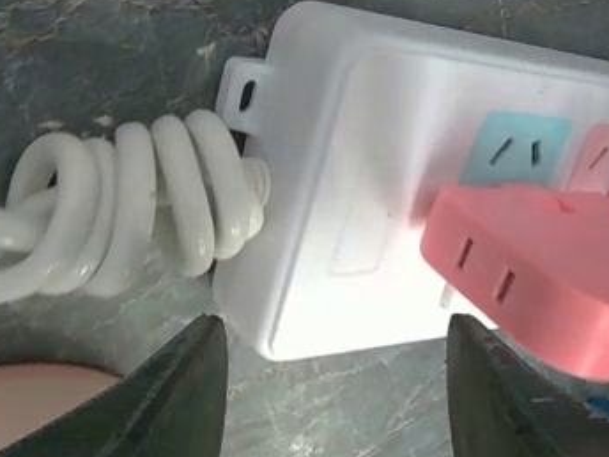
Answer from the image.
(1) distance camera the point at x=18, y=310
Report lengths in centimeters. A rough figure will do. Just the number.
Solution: 17
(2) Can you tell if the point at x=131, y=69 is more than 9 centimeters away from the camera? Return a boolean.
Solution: true
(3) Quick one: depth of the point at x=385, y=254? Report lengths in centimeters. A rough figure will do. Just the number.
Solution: 18
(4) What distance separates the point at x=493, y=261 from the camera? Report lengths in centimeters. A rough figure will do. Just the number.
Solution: 16
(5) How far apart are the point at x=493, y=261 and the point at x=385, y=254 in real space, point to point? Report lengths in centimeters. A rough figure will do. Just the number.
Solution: 3
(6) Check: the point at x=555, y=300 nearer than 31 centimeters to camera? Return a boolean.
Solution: true
